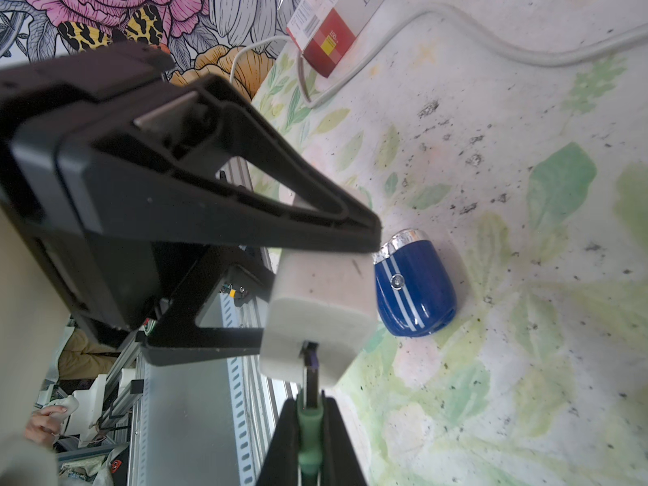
Estimate the distance between the camera and the surface at (x=544, y=296). Give it in inches. 6.5 in
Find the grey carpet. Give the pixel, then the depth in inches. I can't spot any grey carpet.
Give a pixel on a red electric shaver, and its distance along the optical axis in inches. I don't see the red electric shaver anywhere in the frame.
The electric shaver is how far from the camera (inches)? 7.3 in
